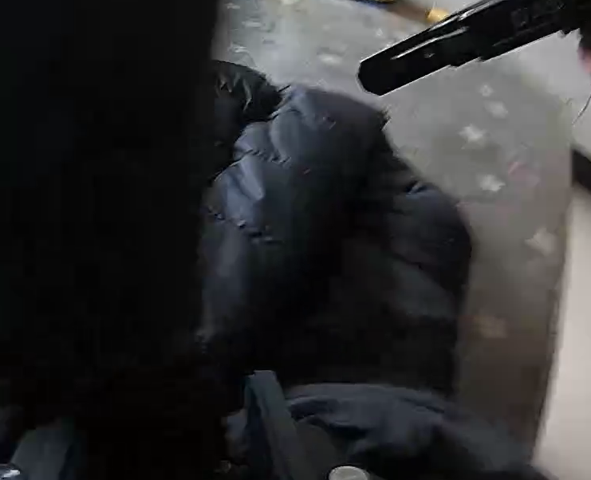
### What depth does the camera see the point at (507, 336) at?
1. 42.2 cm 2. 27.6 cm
2

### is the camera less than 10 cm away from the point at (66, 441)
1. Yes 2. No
1

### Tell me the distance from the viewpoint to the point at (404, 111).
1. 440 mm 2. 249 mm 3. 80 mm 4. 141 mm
1

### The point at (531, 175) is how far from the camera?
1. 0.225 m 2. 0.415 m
2

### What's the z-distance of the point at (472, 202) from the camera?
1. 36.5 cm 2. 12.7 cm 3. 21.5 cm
1

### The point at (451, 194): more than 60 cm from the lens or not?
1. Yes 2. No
2

